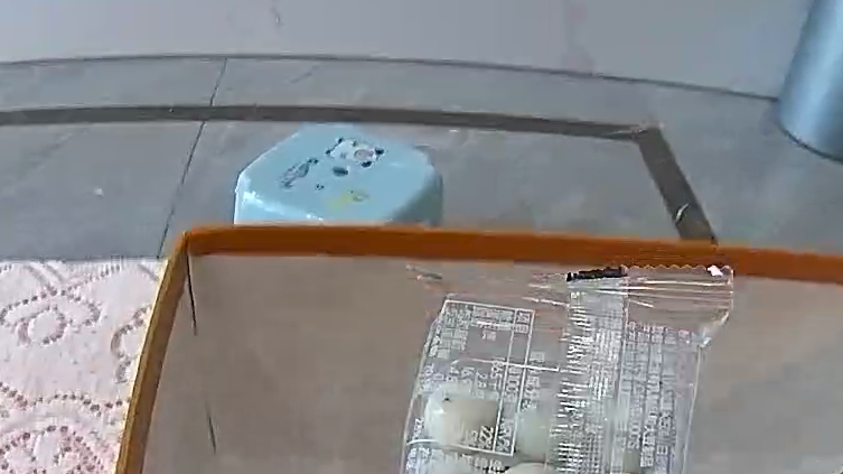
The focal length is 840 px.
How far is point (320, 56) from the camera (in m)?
1.431
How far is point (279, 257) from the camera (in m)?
0.247
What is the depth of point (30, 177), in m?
1.080
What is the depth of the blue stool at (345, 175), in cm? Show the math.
Physical size ≈ 22.8 cm
Edge pixels: (241, 174), (439, 176)
Size in the image = √((439 − 241)² + (176 − 174)²) = 198 px
Distance = focal length × physical size / size in the image = 840 × 22.8 / 198 = 96.7 cm
